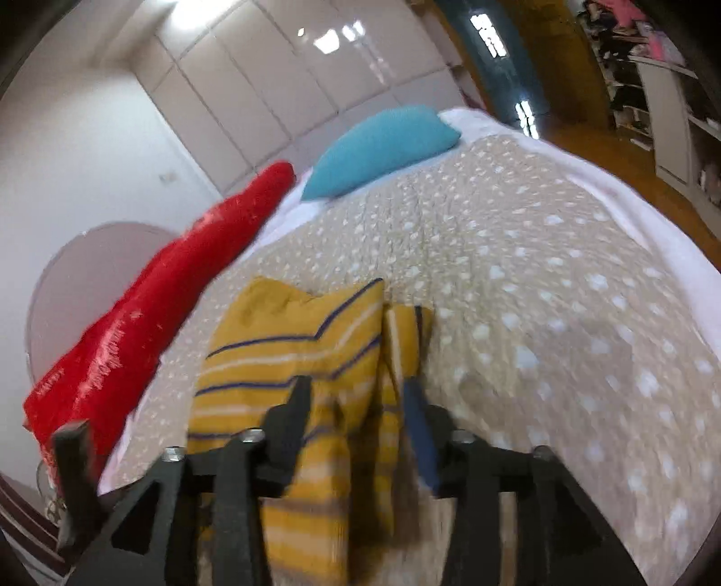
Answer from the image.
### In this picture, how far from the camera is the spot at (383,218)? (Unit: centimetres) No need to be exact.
Depth: 42 cm.

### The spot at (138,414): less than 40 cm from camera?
no

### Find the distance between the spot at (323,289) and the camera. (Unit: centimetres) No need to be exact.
Somewhere near 37 cm.

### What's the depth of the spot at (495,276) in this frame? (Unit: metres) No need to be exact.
It's about 0.22 m away.

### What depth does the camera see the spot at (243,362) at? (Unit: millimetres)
219 mm or so.

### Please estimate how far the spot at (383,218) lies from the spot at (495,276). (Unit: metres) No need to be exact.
approx 0.24 m

